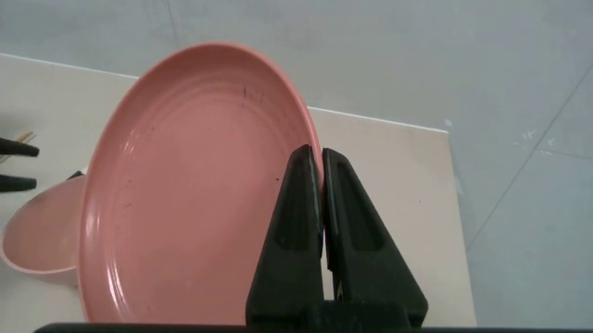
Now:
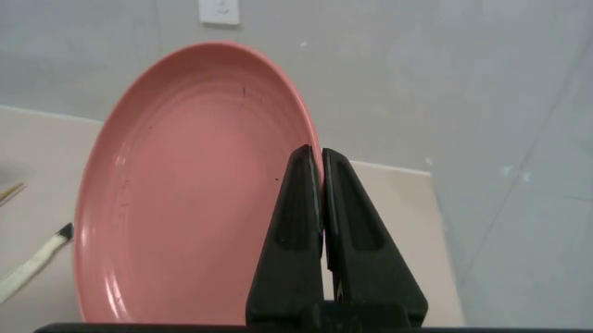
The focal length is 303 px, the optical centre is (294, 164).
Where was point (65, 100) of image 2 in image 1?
[70, 48]
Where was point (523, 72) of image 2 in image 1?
[566, 19]
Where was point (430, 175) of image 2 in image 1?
[447, 133]
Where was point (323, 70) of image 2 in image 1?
[338, 17]
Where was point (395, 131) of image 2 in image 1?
[412, 87]
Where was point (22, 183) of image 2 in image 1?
[32, 132]
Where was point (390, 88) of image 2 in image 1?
[410, 38]
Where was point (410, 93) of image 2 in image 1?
[431, 44]
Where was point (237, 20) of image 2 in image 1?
out of view
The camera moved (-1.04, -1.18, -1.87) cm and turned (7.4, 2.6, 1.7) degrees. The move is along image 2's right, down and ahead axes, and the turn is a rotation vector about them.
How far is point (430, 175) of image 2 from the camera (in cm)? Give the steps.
Match in image 1: (447, 133)
Lens distortion: small
Without the rotation = (447, 133) rotated by (-7.4, -2.6, -1.7) degrees = (429, 168)
Parallax in y = 168 − 175 = -7 px, too small to triangulate
Depth ≈ 66.4 cm
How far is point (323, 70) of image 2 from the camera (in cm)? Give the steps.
Match in image 1: (338, 17)
Lens distortion: small
Without the rotation = (338, 17) rotated by (-7.4, -2.6, -1.7) degrees = (319, 62)
Parallax in y = 62 − 70 = -8 px, too small to triangulate
Depth ≈ 59.7 cm
